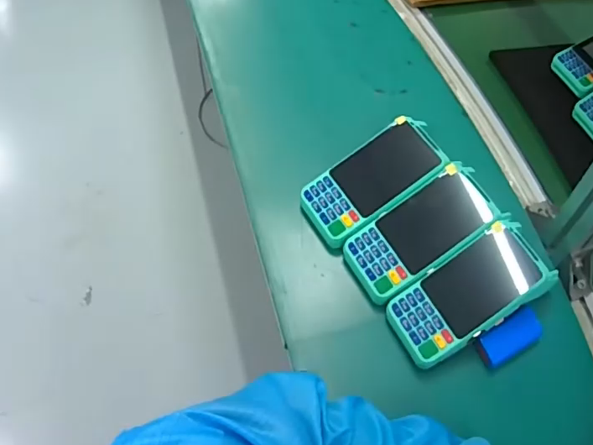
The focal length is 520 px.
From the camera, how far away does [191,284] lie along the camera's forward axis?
130.8 centimetres

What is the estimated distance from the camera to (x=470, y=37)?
702 millimetres

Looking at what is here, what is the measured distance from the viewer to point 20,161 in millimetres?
1514

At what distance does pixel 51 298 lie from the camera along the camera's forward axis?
1.263m

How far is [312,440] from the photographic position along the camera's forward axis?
0.337 metres

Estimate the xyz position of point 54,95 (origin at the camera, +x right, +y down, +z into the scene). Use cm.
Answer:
(-84.1, -45.1, 163.5)

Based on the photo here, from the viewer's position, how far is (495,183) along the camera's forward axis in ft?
1.831

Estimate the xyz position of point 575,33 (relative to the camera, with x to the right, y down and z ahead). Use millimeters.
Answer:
(467, -306, 721)

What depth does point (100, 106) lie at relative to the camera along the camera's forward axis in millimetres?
1610

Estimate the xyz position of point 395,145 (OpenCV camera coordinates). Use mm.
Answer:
(160, -122, 813)

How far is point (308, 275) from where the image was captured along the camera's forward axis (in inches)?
20.11

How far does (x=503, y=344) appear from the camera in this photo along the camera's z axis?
44.7cm
